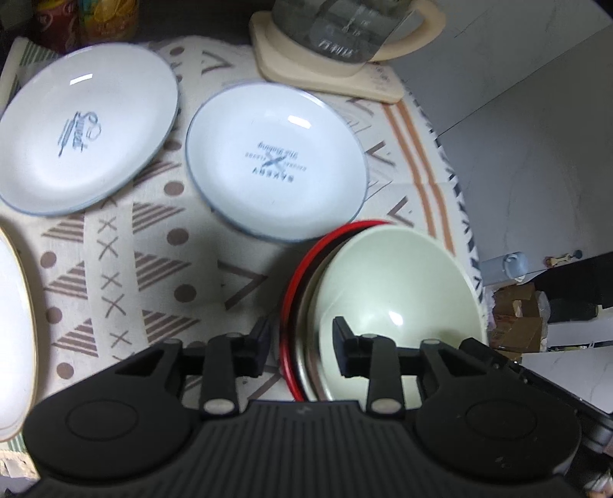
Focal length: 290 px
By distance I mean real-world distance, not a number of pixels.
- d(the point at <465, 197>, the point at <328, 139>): 0.85 metres
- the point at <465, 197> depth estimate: 0.91 metres
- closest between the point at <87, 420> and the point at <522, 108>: the point at <87, 420>
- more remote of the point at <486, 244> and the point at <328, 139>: the point at <486, 244>
